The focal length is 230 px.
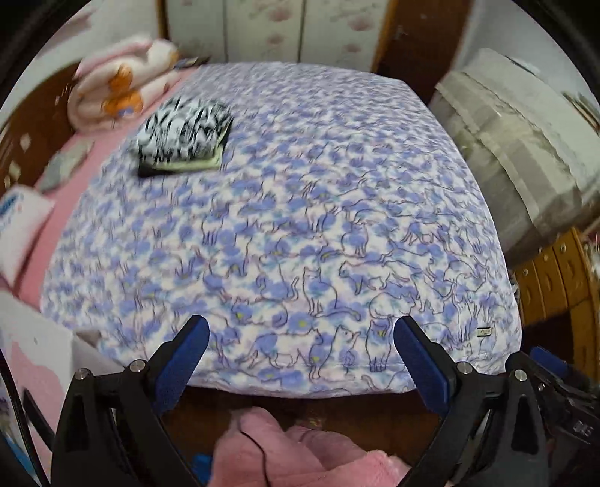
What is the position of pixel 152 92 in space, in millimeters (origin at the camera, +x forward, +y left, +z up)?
(809, 775, 867)

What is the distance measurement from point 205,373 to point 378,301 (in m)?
0.401

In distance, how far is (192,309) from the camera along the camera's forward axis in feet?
1.426

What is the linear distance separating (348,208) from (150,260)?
519mm

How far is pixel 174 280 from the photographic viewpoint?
45.0cm

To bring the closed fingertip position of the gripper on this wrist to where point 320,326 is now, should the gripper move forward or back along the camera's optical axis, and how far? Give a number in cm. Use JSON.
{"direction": "forward", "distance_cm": 32.7}

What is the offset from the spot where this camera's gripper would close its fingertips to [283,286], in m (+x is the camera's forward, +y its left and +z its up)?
(0.360, 0.031, -0.033)

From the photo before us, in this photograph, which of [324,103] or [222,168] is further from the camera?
[324,103]

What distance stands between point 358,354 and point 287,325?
16.0 centimetres

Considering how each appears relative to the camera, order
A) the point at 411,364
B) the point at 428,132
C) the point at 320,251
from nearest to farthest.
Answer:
the point at 411,364
the point at 320,251
the point at 428,132

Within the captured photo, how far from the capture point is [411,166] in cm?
70.0

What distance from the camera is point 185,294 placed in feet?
1.454

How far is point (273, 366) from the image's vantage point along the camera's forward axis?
0.413 m

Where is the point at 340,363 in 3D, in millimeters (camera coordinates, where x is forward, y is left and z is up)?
(427, -86, -222)

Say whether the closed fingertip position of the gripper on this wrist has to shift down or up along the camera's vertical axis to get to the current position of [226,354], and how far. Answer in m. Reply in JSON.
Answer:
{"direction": "down", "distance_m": 0.163}

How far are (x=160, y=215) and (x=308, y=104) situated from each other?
73.4 centimetres

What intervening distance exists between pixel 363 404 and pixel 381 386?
2.052ft

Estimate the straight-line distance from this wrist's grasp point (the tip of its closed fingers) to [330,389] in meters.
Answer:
0.370

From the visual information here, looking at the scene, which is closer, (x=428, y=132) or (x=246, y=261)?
(x=246, y=261)

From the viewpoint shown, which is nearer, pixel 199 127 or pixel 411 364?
pixel 411 364

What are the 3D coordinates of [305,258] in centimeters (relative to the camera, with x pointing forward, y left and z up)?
(52.6, -1.6, -0.8)

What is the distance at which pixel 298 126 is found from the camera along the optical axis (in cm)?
73.7

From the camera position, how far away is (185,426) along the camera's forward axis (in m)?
0.768

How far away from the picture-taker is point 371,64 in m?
1.532

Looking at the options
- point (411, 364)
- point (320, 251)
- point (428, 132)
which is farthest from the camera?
point (428, 132)

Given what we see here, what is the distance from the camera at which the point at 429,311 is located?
489 millimetres

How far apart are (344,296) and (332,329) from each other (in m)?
0.078
